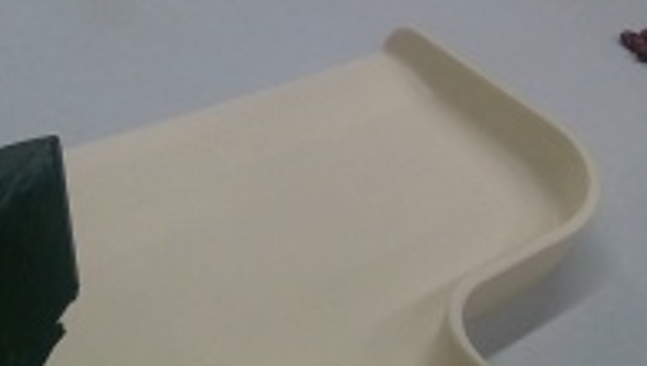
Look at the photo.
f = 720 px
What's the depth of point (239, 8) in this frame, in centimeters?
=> Close to 27.2 cm.
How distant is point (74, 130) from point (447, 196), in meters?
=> approx 0.108 m
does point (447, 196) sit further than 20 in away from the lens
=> no
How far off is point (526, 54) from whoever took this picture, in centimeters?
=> About 26.1 cm from the camera.
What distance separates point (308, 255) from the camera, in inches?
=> Depth: 7.0 in.
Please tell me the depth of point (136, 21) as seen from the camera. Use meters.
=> About 0.259 m.
